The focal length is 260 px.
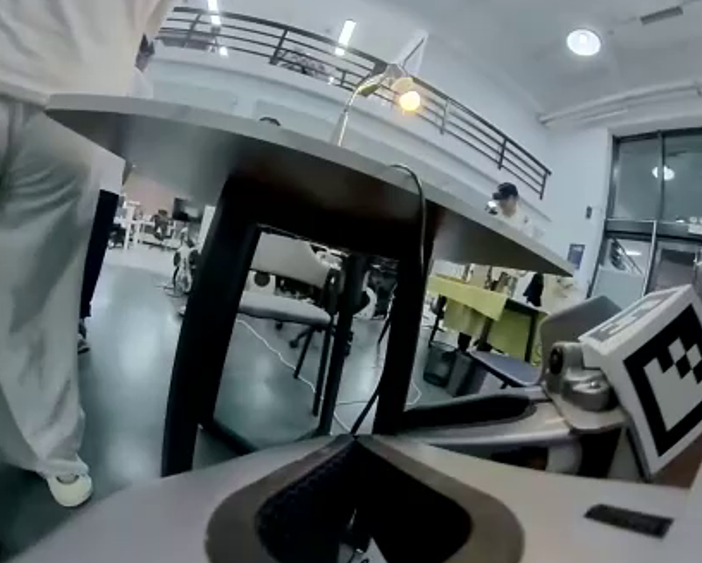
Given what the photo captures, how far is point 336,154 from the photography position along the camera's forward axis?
211 mm

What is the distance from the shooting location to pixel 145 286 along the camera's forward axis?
2140 millimetres

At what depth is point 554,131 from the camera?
422.1 cm

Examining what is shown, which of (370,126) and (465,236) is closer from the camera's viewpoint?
(465,236)

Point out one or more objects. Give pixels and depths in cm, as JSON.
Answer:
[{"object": "pale-topped table", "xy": [303, 159], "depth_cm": 21.9}, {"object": "lamp", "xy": [405, 97], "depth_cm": 56.7}]

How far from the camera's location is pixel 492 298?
1.358 metres

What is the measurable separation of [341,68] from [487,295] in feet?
12.153

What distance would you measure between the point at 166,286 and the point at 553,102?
23.338 ft

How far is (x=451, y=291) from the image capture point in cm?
166.2

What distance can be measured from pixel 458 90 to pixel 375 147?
1.961 metres

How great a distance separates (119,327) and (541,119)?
6912 mm

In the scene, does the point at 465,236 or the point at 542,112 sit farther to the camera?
the point at 542,112

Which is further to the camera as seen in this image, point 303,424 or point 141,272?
point 141,272

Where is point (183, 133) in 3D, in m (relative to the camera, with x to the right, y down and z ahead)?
(-0.151, -0.139, 0.200)

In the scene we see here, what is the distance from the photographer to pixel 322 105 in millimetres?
2898

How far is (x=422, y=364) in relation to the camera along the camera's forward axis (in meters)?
2.037

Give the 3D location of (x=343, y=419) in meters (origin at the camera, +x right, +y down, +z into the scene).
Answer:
(-0.034, 0.594, 1.027)

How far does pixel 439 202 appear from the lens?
245 millimetres
